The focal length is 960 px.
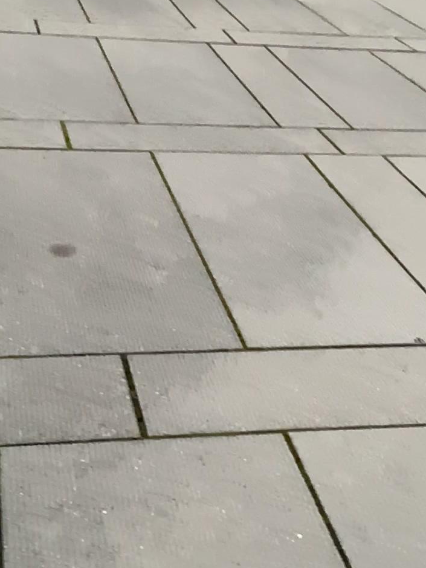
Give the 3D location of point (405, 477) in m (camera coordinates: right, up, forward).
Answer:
(0.48, -0.48, 2.43)

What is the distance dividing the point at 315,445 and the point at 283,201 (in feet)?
5.28

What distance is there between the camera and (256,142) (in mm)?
4510

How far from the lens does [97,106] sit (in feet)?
15.4

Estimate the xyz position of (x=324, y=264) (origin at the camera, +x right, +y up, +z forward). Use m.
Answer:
(0.40, 0.07, 3.45)

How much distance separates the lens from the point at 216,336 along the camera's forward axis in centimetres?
293

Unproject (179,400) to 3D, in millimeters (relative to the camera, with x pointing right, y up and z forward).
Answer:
(-91, -314, 2623)

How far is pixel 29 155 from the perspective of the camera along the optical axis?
4061 millimetres

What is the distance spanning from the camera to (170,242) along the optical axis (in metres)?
3.47

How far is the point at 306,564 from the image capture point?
2.12 meters

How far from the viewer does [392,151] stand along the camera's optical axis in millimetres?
4617

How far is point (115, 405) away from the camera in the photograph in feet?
8.42

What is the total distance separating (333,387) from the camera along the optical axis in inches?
109
